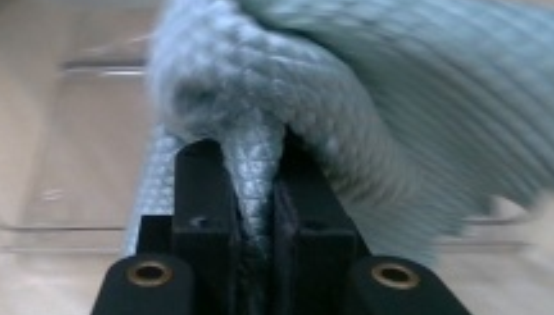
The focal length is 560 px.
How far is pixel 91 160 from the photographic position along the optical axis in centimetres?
18.3

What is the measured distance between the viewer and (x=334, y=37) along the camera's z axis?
3.49 inches

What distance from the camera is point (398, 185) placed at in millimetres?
107

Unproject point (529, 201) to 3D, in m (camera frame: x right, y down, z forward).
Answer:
(0.045, 0.008, 0.109)

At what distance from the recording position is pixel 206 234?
0.07 m

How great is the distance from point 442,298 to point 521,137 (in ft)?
0.13

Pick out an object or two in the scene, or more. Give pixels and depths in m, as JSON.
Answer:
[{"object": "light blue cloth", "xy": [409, 78], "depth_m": 0.092}]

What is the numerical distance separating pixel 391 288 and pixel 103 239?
11.7 cm

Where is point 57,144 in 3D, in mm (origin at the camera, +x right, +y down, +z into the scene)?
(-77, -4, 187)

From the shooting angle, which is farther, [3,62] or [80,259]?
[3,62]

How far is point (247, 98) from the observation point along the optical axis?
9.0 cm

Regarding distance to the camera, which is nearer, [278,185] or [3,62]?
[278,185]

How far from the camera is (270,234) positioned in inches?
3.45

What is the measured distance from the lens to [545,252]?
16.6 centimetres

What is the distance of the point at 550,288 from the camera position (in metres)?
0.16

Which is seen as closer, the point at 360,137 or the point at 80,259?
the point at 360,137

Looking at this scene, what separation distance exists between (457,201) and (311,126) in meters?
0.04

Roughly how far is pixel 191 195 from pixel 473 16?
0.05 metres
